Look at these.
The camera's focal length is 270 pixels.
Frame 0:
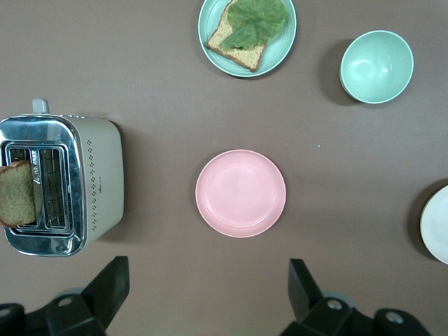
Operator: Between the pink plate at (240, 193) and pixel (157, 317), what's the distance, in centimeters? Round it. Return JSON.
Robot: {"result_cm": 38}
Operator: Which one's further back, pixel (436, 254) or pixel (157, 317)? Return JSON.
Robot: {"result": "pixel (157, 317)"}
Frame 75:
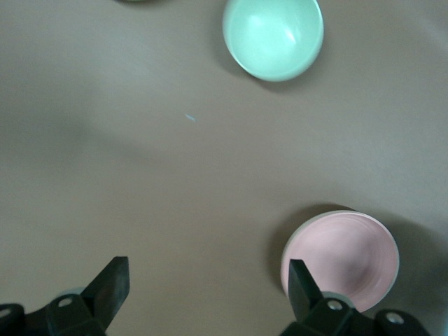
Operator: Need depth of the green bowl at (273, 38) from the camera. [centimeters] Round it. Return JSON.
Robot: {"result_cm": 41}
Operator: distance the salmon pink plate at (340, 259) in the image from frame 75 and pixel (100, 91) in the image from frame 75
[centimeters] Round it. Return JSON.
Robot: {"result_cm": 49}
